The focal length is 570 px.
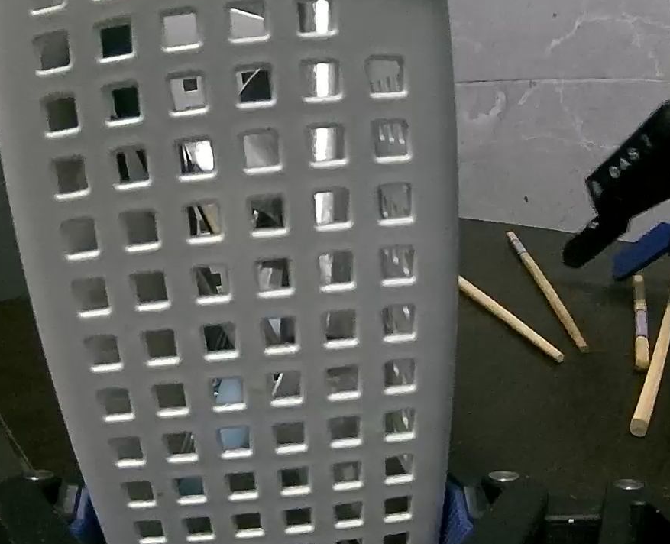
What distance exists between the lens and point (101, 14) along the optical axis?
0.068 m

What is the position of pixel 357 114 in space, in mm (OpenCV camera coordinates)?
(3, -22, 78)

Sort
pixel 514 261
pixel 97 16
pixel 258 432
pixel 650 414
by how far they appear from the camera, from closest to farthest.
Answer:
pixel 97 16 → pixel 258 432 → pixel 650 414 → pixel 514 261

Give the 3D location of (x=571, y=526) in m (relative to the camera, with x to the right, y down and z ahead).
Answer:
(0.043, 0.043, 0.088)

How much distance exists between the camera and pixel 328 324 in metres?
0.089

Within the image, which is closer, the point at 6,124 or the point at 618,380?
the point at 6,124

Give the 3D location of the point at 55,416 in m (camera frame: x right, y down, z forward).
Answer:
(-0.127, 0.065, 0.233)

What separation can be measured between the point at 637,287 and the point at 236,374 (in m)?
0.332

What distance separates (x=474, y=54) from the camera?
540 millimetres

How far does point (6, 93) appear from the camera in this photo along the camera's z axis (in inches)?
2.69

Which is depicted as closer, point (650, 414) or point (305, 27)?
point (305, 27)

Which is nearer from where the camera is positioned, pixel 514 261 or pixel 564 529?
pixel 564 529

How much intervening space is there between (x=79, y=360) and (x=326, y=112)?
52 millimetres

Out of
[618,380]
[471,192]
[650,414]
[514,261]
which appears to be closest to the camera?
[650,414]

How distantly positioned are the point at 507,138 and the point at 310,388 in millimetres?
507

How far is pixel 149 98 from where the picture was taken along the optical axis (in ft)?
0.239

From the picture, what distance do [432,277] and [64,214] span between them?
0.055m

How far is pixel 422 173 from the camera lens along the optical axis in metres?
0.082

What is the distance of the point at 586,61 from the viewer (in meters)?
0.459

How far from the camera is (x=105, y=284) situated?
0.271 feet

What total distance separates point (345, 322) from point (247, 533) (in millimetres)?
43

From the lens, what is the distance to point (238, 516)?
0.096 meters

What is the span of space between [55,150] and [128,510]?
6.2cm
